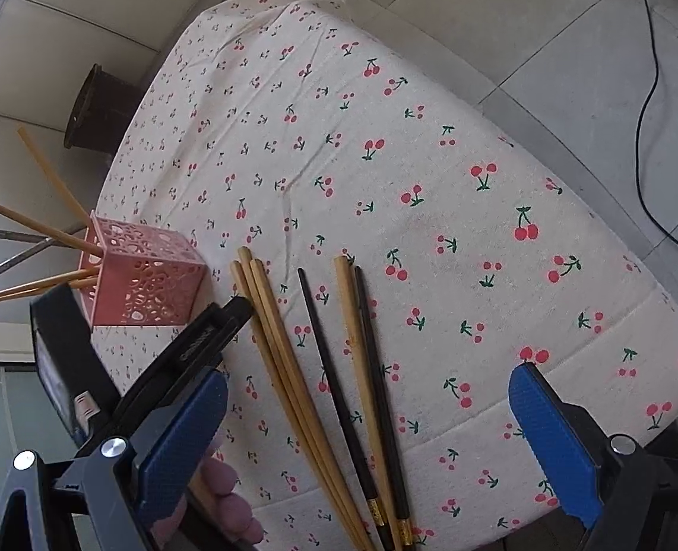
[request] How far away does the floor at <554, 27> sit from the point where this was shot? Answer in cm. Leave out the unit.
[reply] 37.1
[request] Would the bin at <100, 110> be more than 50cm from the camera in this shot? (yes/no)
[reply] yes
[request] How long would a straight line from the bin at <100, 110> to the floor at <554, 27> be? Answer in cm. Leave out the unit.
[reply] 104.7
[request] Estimate how far from the lens the spot at pixel <470, 220> is. Answer in cm. Leave out the unit.
[reply] 18.3
[request] What's the depth to the spot at pixel <122, 255>? Answer in cm. Leave out the unit.
[reply] 24.7
[request] Would the spot at pixel <73, 221> be farther from the viewpoint than the spot at pixel <257, 389>? (yes/no)
[reply] yes
[request] Which object has the greater depth, the spot at pixel <664, 126> or the spot at pixel <425, 231>?
[reply] spot at pixel <664, 126>
[request] Is the separation between the spot at pixel <328, 404> and the camera under 33cm? (yes/no)
[reply] yes
